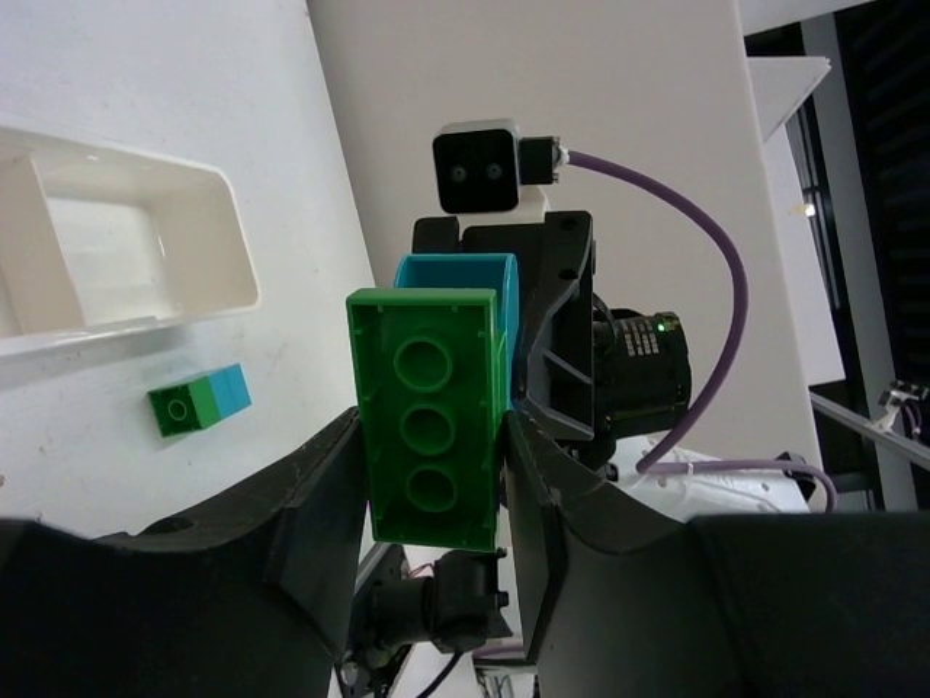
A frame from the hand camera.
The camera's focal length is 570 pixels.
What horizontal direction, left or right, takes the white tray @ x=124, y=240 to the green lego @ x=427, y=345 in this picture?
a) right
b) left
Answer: a)
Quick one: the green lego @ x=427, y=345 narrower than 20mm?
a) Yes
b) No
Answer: b)
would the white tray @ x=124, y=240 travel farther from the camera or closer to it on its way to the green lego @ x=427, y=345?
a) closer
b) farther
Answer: a)
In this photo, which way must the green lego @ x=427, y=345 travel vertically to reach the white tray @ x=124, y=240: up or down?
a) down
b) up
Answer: b)
